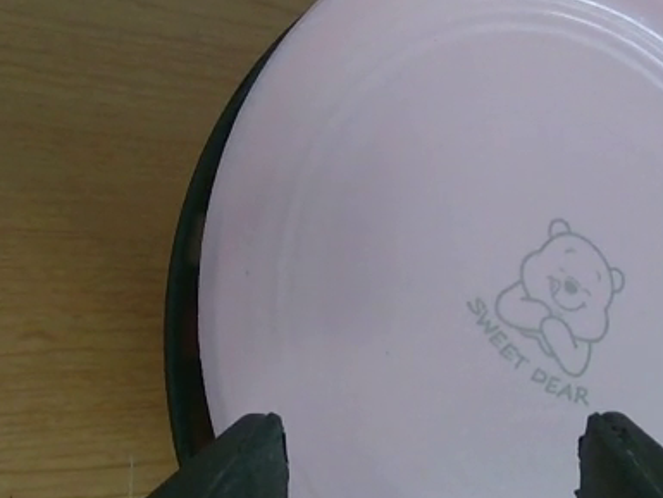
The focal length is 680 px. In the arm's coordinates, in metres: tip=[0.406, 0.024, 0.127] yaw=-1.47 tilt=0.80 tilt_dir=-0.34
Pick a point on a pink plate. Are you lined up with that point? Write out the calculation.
Pink plate: at (527, 190)
Spot straight below the gripper: (319, 435)
Offset right in the image ≈ 0.059 m
Offset up in the image ≈ 0.065 m
Image right, in the arm's axes = (cos(yaw), sin(yaw)) = (cos(-1.47), sin(-1.47)) = (0.101, -0.995)
Image up, in the arm's axes = (-sin(yaw), cos(yaw)) = (0.995, 0.101)
Move = offset right * image right + offset up * image up = 0.059 * (0.101, -0.995) + 0.065 * (0.995, 0.101) = (0.071, -0.052) m
New position = tip + move = (0.406, 0.024) + (0.071, -0.052) = (0.477, -0.028) m
Length of the move = sqrt(0.071^2 + (-0.052)^2) = 0.088 m
Lined up (within 0.02 m)? 0.088 >= 0.02, so no
